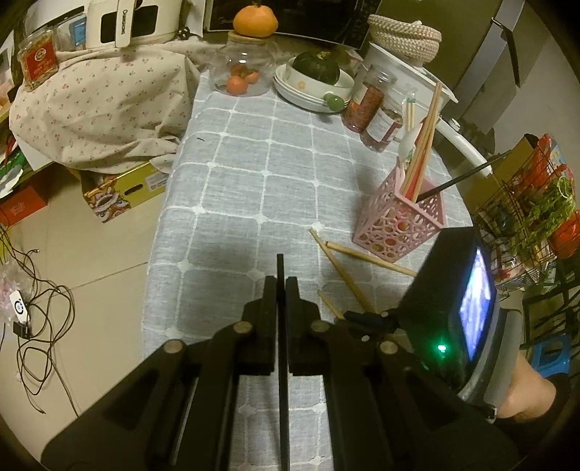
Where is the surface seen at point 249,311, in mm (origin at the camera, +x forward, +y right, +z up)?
(94, -14, -37)

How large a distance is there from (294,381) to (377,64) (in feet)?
1.74

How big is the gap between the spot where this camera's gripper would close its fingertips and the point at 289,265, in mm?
105

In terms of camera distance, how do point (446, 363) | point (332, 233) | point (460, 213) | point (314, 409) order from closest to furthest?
point (446, 363) → point (314, 409) → point (332, 233) → point (460, 213)

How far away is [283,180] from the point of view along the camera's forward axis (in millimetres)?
290

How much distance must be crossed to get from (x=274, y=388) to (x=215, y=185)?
23.3cm

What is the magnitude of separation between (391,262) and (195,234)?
242mm

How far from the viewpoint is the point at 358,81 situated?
357 mm

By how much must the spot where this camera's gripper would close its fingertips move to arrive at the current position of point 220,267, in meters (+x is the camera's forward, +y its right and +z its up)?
(0.085, -0.060, -0.005)

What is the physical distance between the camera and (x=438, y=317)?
67 millimetres

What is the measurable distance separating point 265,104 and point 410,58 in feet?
1.08

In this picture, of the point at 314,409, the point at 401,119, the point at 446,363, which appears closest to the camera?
the point at 446,363

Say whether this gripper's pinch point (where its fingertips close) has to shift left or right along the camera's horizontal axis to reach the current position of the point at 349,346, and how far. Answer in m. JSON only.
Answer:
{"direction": "right", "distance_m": 0.024}

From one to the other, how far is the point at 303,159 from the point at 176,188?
0.18 meters

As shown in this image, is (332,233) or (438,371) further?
(332,233)

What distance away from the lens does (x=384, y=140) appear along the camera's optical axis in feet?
1.19

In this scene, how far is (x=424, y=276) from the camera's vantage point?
0.293 feet

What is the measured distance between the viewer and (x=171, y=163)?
49.7cm

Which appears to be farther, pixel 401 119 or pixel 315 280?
pixel 401 119

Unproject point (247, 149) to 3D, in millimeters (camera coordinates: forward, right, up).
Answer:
(304, -47, 113)

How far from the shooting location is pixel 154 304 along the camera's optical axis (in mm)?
183

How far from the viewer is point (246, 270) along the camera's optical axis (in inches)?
8.71

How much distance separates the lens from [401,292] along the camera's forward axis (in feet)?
0.81

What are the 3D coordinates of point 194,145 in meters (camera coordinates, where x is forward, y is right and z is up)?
(0.285, -0.122, 0.116)

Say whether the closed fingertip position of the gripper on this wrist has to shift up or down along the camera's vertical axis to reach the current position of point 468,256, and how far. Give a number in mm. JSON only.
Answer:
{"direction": "up", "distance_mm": 20}

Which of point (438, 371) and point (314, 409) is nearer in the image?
point (438, 371)

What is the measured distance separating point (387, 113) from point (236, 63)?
28.8 cm
